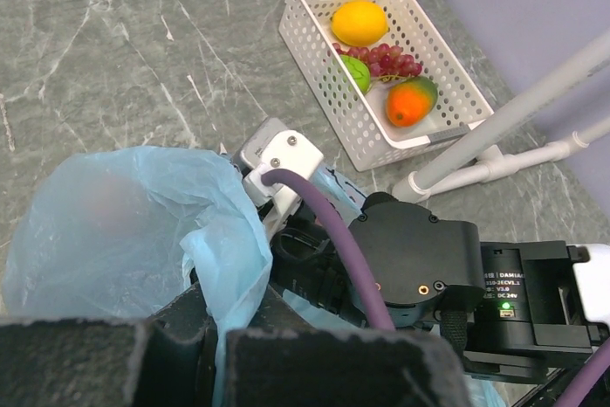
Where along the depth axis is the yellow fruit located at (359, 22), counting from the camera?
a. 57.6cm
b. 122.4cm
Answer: a.
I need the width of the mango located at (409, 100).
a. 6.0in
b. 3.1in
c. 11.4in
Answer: b.
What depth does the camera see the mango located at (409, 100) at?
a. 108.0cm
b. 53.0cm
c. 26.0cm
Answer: b.
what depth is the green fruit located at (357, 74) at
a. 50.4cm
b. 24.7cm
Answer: a.
